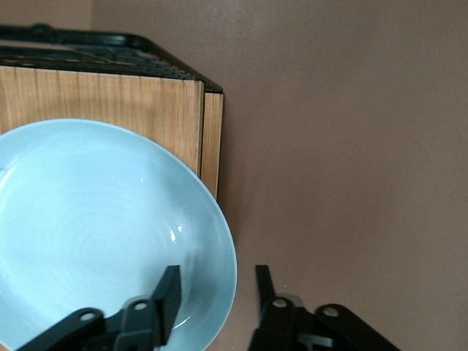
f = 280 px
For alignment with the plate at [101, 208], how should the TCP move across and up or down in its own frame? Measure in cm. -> 7.5cm left, 3.7cm up
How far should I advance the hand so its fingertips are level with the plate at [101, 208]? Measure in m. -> about 0.022m
